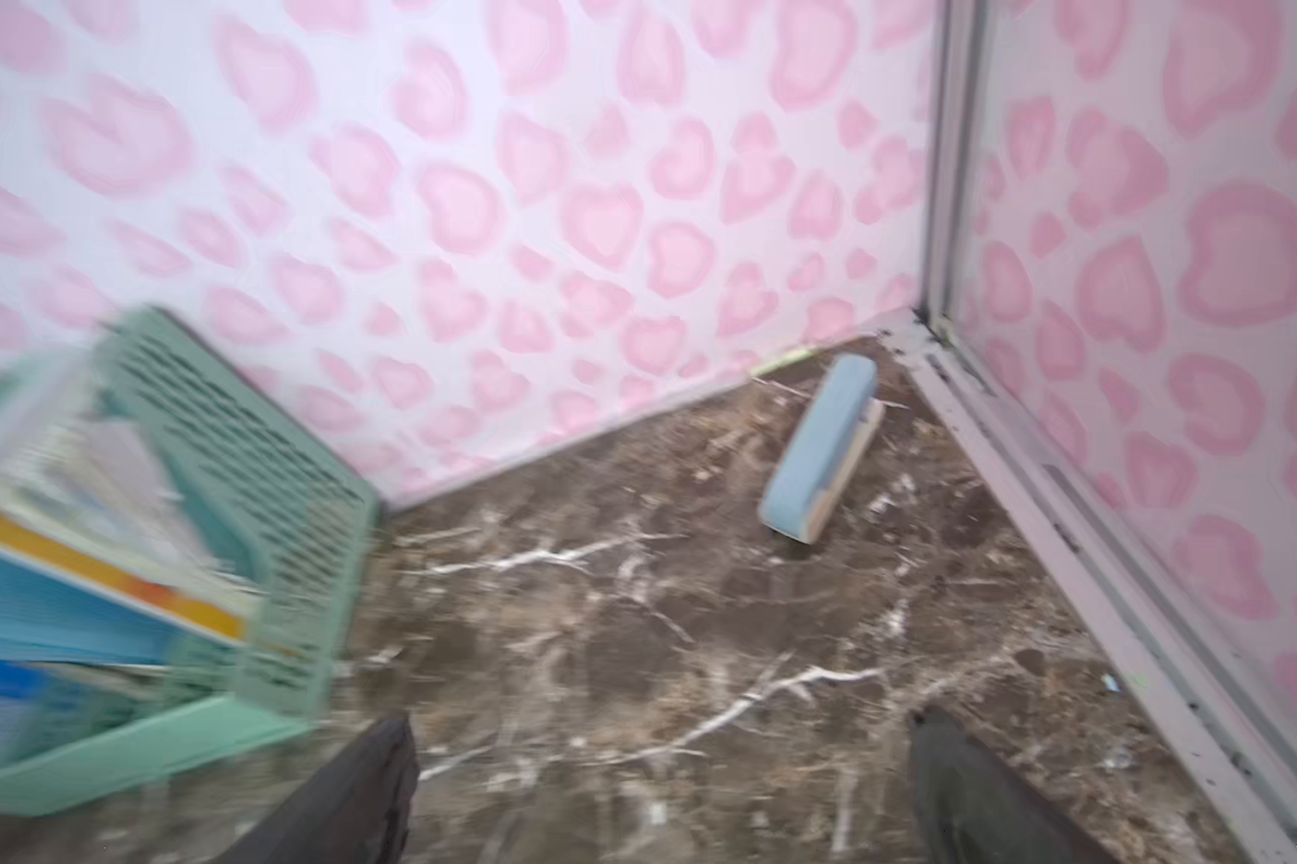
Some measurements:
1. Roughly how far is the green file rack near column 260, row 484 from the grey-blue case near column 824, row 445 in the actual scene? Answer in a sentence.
The green file rack and the grey-blue case sit about 52 cm from each other.
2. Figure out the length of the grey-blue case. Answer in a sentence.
The longest measurement of the grey-blue case is around 15 cm.
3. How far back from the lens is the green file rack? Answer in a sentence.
The green file rack appears at a camera distance of 48 cm.
